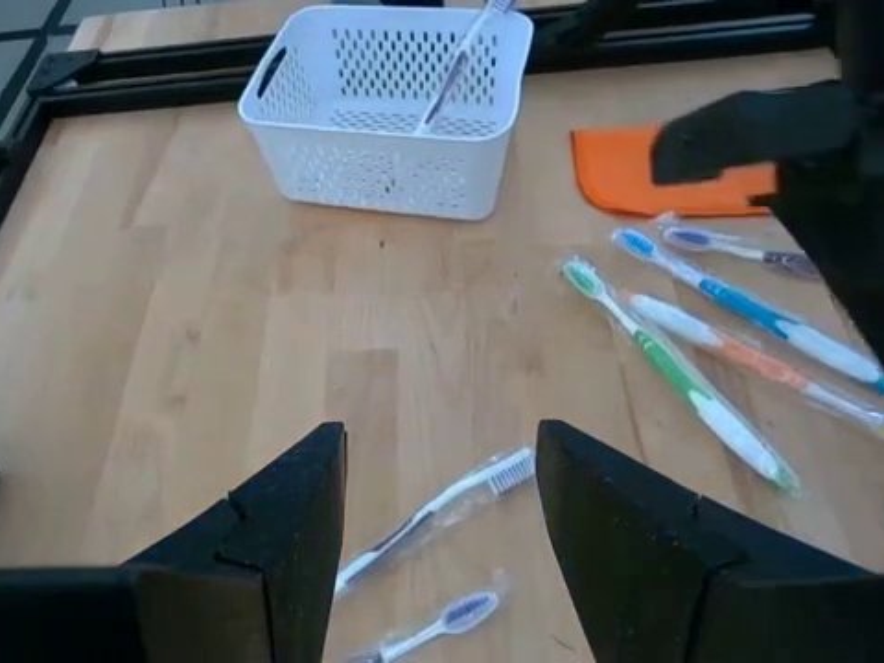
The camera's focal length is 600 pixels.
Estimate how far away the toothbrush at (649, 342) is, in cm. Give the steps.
Physical size ≈ 18.5 cm
Edge pixels: (570, 260), (791, 490)
Apparent size = √((791 − 570)² + (490 − 260)²) = 319 px
Distance = focal length × physical size / apparent size = 600 × 18.5 / 319 = 34.8 cm
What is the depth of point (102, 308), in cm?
44.6
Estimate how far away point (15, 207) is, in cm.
52.0
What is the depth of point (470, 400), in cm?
37.1
